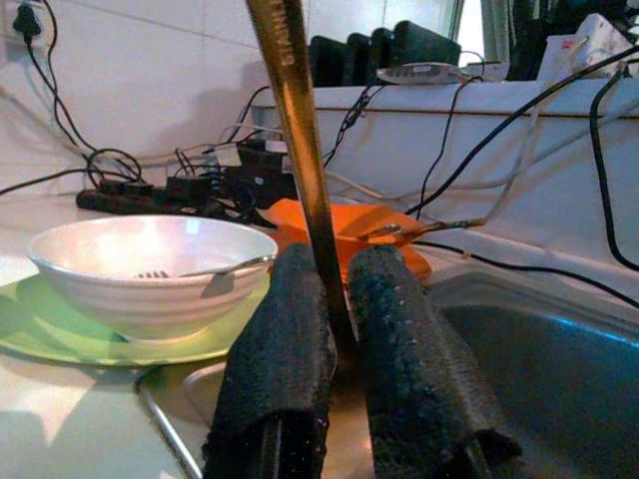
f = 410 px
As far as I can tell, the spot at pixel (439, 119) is 56.8 cm from the camera.
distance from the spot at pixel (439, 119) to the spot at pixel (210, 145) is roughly 51.3 cm
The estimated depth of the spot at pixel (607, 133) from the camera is 42.6 cm.
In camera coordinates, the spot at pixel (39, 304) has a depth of 30.9 cm.
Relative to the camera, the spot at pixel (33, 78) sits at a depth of 65.3 cm.
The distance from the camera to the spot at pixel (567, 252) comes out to 47.6 cm.
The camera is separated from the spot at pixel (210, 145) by 87.3 cm.
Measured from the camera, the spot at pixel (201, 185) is 62.7 cm away.
